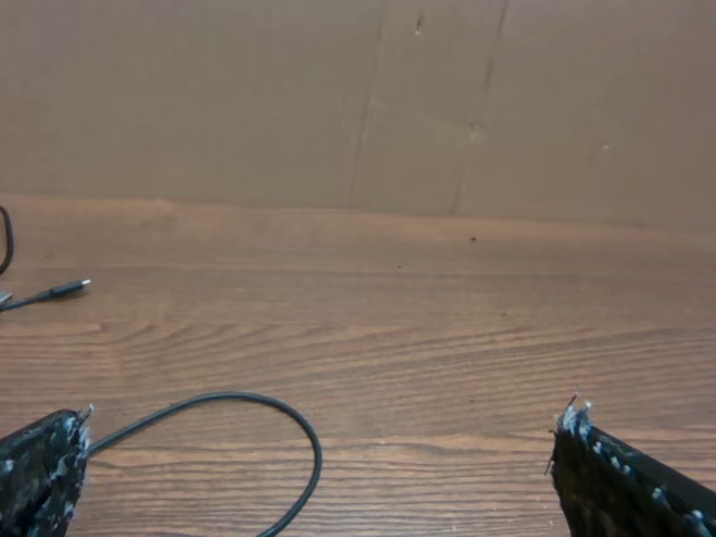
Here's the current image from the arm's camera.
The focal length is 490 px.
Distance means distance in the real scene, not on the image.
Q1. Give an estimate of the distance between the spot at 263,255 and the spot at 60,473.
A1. 42.1 cm

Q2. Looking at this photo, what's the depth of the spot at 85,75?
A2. 50.3 cm

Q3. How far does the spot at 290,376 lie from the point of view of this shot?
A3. 35.3 cm

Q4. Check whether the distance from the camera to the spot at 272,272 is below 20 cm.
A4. no

